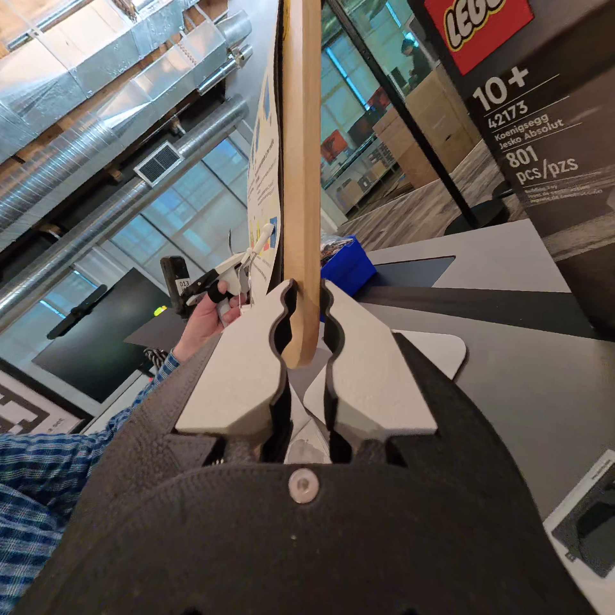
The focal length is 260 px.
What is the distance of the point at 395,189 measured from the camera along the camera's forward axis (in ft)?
14.020

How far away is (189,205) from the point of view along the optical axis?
195.83 inches

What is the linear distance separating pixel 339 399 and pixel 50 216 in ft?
18.043

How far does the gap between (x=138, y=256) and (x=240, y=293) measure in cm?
535.2

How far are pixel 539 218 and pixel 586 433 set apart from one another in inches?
5.58

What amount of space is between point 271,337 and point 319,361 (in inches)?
16.18

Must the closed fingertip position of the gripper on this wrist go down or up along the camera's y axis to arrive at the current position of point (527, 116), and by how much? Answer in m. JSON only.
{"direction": "up", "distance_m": 0.082}

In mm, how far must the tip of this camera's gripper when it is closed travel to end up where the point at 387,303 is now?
345

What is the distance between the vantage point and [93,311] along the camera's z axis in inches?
133.48

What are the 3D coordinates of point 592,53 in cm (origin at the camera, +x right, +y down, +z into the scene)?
(10.8, -9.6, 9.8)

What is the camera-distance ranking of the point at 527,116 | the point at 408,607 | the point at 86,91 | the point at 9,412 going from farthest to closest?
the point at 86,91 → the point at 9,412 → the point at 527,116 → the point at 408,607

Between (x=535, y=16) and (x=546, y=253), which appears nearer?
(x=535, y=16)

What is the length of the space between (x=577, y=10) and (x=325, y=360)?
1.439 feet

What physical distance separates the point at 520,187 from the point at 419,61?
5491 millimetres

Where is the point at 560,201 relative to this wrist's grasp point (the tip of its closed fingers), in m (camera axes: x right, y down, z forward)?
(0.146, -0.047, -0.002)

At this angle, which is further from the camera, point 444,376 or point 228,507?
point 444,376

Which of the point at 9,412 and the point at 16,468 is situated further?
the point at 9,412

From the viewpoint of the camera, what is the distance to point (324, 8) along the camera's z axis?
13.247 feet

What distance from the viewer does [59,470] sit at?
0.382 meters

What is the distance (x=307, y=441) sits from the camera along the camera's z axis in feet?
1.141

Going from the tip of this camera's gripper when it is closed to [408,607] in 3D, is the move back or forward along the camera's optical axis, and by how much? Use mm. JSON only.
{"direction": "back", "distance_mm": 116}

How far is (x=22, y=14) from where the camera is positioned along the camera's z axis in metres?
2.103

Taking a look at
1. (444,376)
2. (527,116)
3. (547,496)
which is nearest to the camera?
(444,376)

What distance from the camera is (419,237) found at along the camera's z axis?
231.1 centimetres

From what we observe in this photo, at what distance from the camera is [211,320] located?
0.468 m

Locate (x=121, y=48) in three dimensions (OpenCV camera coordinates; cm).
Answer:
(-157.5, -219.2, 218.1)

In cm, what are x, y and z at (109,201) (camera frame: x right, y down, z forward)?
(-302.0, -160.6, 392.6)
